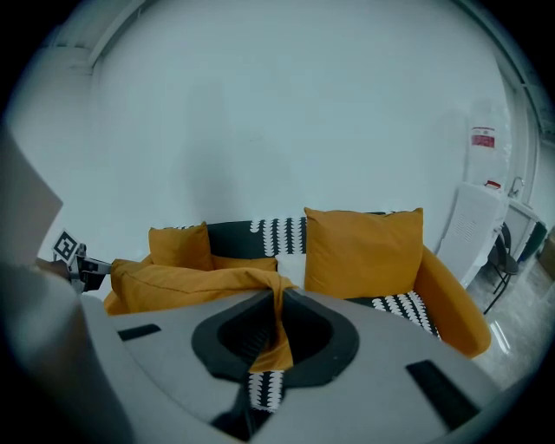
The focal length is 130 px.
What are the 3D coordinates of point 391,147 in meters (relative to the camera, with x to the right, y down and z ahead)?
(0.493, -0.324, 0.414)

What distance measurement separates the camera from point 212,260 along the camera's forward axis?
2.030 feet

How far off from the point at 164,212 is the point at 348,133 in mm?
1153

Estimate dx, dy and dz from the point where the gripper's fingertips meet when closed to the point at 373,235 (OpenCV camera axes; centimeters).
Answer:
(33.3, -0.9, 28.2)

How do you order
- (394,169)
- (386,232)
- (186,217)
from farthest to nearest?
(186,217) → (394,169) → (386,232)

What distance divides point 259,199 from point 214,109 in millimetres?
477

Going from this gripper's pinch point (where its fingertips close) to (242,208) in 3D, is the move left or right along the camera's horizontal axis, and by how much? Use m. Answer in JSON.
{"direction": "left", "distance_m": 0.173}

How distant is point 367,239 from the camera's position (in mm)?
389

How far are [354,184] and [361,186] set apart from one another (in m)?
0.035

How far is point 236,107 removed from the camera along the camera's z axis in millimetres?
439

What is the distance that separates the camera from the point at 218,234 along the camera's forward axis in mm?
657

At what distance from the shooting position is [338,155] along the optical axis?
47.7cm

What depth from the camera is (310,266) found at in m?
0.480

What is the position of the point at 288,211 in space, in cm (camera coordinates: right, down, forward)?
(5.0, -5.4, 61.9)

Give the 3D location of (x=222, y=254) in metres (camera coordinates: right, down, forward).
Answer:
(-0.291, 0.168, 0.645)

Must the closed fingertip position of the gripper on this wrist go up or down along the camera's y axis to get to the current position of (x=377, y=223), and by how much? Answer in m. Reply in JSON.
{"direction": "up", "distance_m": 0.050}

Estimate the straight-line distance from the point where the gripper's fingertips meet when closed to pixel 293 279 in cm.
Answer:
48.6

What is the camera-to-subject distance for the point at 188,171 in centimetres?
59.3

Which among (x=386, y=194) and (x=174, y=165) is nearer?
(x=386, y=194)

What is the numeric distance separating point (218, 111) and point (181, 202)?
0.547 meters

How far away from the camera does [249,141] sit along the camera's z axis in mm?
504

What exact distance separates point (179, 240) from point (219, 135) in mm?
533

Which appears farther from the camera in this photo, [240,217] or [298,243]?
[240,217]

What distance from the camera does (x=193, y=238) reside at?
1.783 ft

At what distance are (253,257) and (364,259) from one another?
1.567ft

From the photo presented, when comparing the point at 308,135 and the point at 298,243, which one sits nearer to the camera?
the point at 308,135

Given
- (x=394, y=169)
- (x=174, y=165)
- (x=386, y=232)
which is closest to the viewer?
(x=386, y=232)
